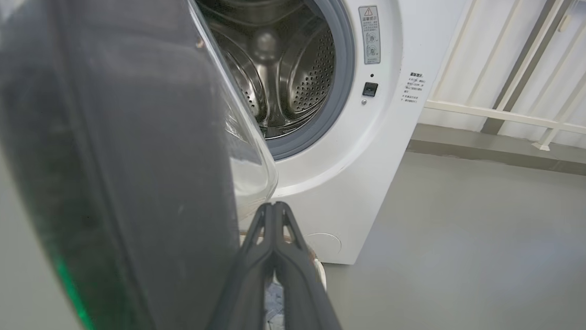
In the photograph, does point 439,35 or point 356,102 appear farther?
point 356,102

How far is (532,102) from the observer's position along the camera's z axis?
4.182 ft

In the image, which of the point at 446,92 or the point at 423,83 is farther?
the point at 446,92

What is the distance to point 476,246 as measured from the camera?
79.8 centimetres

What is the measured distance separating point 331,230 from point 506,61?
4.134 feet

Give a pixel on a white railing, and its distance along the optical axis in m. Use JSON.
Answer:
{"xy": [522, 116], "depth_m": 1.298}

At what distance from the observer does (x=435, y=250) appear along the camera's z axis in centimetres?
75.8

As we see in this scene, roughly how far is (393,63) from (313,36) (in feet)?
1.067

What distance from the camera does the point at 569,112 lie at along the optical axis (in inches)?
48.57

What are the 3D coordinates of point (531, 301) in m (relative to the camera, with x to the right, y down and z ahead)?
(0.606, 0.348, 0.651)

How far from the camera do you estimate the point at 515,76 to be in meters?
1.215

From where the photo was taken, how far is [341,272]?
25.51 inches

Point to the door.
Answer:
[129, 164]

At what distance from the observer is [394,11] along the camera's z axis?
357 millimetres

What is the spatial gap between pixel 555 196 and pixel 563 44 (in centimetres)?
67.4

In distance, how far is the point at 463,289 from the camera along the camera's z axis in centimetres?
65.9

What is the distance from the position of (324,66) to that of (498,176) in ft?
3.346

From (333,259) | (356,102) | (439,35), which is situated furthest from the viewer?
(333,259)

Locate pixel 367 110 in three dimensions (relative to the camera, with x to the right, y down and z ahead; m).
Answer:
(0.127, -0.091, 0.445)
